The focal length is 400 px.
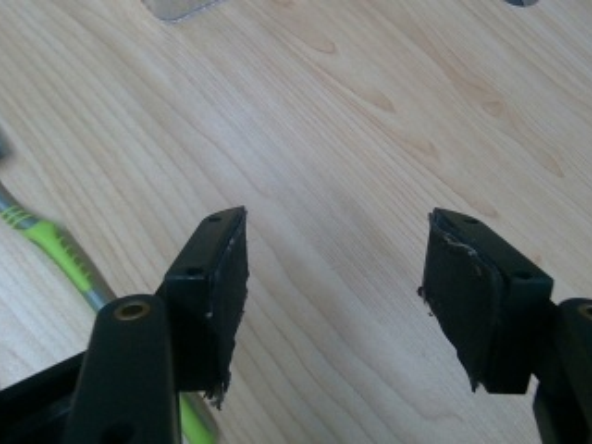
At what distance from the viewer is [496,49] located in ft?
0.88

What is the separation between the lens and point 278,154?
211 millimetres

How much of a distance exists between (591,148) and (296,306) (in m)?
0.22

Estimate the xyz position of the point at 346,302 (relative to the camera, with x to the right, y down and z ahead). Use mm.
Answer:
(24, 38, 191)

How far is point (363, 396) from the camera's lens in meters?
0.18

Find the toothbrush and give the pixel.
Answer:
(24,222)

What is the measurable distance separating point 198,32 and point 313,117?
82 millimetres

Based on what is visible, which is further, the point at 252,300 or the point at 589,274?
the point at 589,274

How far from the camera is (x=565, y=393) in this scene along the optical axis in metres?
0.07

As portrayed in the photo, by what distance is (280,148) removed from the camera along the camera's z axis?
0.21 m

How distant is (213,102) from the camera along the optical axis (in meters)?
0.21

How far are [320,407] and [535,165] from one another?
7.43 inches

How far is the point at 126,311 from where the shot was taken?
0.07m

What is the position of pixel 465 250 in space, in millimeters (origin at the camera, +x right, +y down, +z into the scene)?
(36, 6, 84)

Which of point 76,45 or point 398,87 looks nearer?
point 76,45

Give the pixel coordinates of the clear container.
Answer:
(178, 6)

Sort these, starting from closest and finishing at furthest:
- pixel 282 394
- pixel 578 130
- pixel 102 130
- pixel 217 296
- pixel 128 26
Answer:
pixel 217 296 → pixel 282 394 → pixel 102 130 → pixel 128 26 → pixel 578 130

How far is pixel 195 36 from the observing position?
227 mm

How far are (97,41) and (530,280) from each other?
9.14 inches
